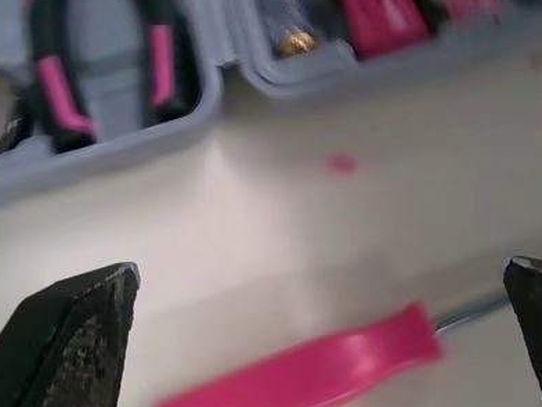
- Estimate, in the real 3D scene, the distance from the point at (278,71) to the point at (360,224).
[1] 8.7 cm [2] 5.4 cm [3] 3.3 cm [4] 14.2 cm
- 2
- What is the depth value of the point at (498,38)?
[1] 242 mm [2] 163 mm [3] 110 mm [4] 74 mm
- 2
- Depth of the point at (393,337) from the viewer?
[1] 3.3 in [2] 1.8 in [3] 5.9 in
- 3
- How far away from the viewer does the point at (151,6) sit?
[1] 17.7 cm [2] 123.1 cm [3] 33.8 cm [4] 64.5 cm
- 1
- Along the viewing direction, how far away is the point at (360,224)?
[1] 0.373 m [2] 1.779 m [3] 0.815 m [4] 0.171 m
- 4
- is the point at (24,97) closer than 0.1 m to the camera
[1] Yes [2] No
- 2
